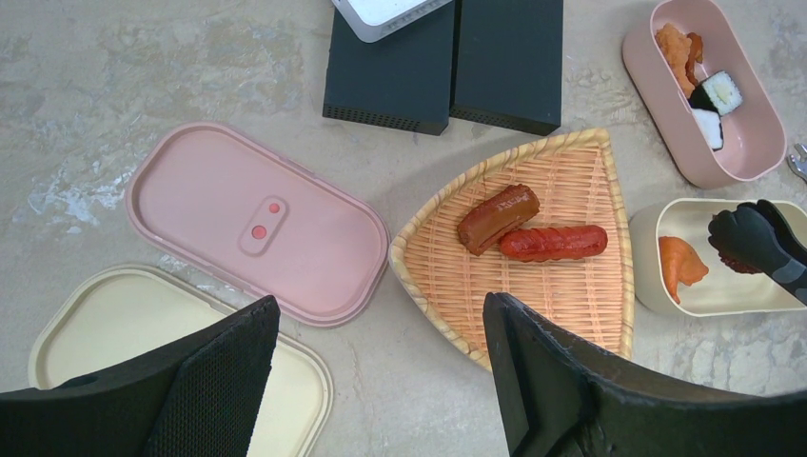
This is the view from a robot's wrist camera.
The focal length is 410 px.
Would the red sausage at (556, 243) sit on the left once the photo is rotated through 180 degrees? Yes.
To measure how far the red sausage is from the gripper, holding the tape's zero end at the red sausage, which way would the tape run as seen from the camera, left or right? Left.
